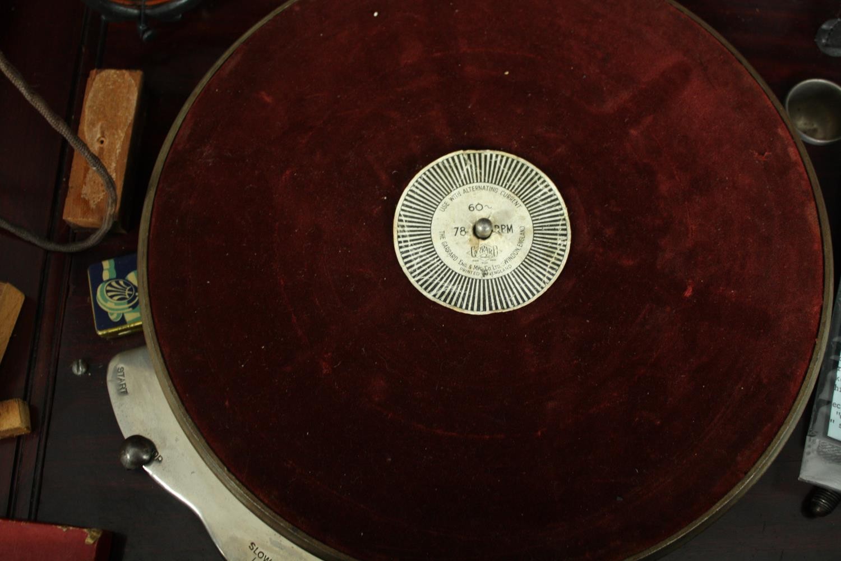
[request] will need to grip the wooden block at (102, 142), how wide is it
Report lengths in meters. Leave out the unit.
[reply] 0.023
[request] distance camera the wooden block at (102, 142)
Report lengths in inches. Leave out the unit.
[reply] 19.8
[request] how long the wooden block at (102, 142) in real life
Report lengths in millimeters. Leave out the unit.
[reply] 71
